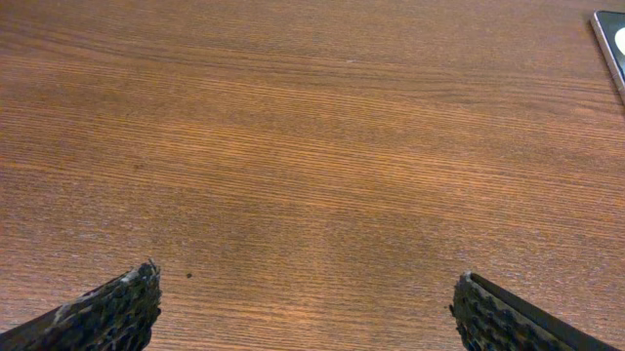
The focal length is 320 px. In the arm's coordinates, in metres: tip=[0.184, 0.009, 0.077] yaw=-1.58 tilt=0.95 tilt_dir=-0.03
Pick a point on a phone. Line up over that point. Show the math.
Phone: at (608, 20)
Spot straight below the gripper: (304, 313)
Gap right in the picture ≈ 0.282 m
Gap up in the picture ≈ 0.258 m
Picture right, in the arm's axes = (cos(yaw), sin(yaw)) = (cos(-1.58), sin(-1.58)) = (-0.009, -1.000)
Picture up, in the arm's axes = (-sin(yaw), cos(yaw)) = (1.000, -0.009)
Move = gap right × picture right + gap up × picture up = 0.282 × (-0.009, -1.000) + 0.258 × (1.000, -0.009) = (0.255, -0.284) m
Target = tip + move = (0.184, 0.009) + (0.255, -0.284) = (0.439, -0.275) m
Distance to move = √(0.255² + (-0.284)²) = 0.382 m
Lined up before moving (within 0.02 m)? 0.382 ≥ 0.02, so no
